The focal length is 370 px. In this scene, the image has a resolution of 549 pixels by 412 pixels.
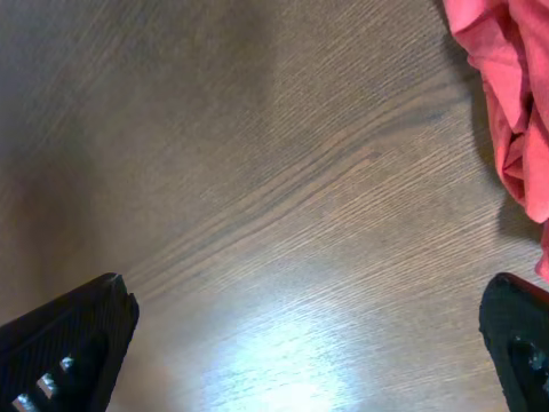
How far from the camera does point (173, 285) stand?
0.363 metres

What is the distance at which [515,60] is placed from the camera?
16.9cm

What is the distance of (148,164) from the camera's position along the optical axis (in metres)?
0.321

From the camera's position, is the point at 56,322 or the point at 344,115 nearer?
the point at 56,322

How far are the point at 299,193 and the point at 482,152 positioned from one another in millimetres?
125

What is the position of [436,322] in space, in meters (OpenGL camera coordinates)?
(0.121, -0.086, -0.266)

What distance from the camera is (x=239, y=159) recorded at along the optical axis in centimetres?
28.3

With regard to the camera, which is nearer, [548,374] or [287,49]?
[548,374]

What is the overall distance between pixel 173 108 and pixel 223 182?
68mm

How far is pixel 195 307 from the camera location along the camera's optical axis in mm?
364

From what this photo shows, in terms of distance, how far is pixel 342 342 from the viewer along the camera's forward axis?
30.8 cm

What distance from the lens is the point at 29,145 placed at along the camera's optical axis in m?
0.371

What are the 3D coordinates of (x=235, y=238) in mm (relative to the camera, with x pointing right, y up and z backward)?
(-32, -27, -313)

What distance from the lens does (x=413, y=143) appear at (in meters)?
0.228

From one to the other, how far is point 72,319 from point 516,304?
0.096m

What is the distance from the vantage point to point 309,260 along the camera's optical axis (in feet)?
0.954

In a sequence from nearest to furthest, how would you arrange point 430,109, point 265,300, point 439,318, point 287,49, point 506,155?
1. point 506,155
2. point 430,109
3. point 287,49
4. point 439,318
5. point 265,300

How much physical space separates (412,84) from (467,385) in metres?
0.231

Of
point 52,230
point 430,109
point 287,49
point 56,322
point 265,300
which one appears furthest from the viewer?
point 52,230

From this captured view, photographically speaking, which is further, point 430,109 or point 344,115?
point 344,115

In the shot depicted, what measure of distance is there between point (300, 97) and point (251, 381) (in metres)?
0.279

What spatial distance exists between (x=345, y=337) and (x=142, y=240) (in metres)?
0.204

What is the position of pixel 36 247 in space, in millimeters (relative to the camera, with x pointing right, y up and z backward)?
(-260, -46, -428)
